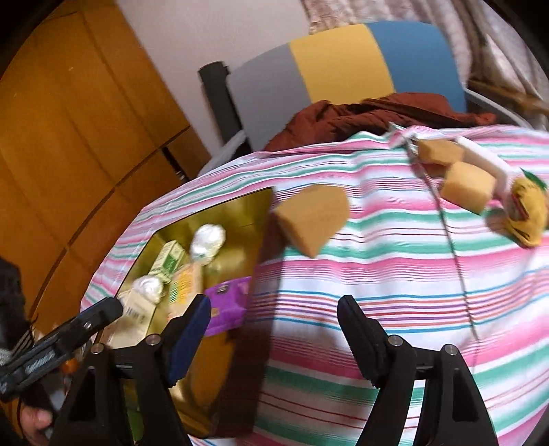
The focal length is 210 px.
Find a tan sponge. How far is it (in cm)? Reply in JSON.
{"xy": [312, 220], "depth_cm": 20.4}
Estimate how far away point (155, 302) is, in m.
0.280
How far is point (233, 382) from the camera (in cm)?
11.8
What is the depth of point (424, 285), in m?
0.144
